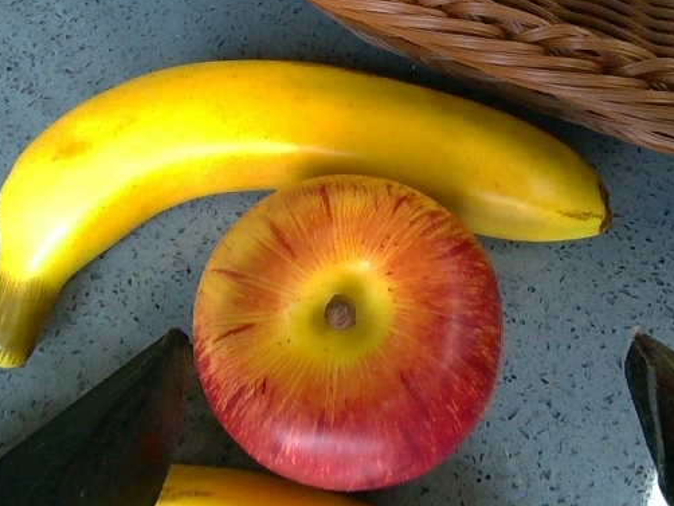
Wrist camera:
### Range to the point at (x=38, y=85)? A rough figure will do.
I'd say 22 cm.

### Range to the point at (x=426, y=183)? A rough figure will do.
I'd say 16 cm.

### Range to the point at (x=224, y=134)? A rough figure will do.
I'd say 16 cm.

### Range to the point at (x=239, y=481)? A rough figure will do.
I'd say 13 cm.

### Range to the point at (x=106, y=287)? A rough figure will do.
I'd say 19 cm.

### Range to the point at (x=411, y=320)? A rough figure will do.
I'd say 11 cm.

